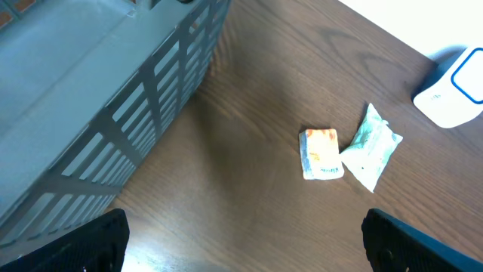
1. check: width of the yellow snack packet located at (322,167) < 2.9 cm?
Nope
